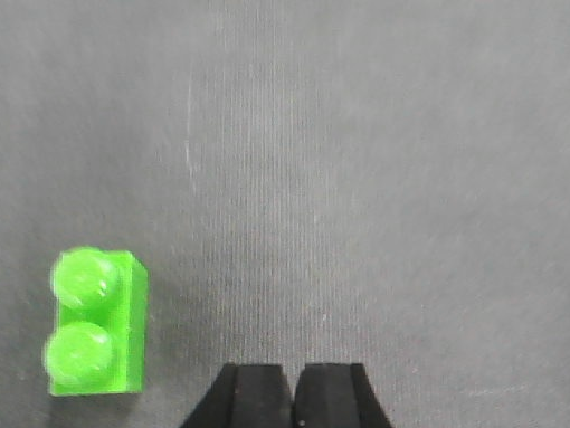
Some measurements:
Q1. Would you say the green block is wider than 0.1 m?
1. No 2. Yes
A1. 1

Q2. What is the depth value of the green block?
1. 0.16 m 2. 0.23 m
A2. 2

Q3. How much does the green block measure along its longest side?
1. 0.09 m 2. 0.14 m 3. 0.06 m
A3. 3

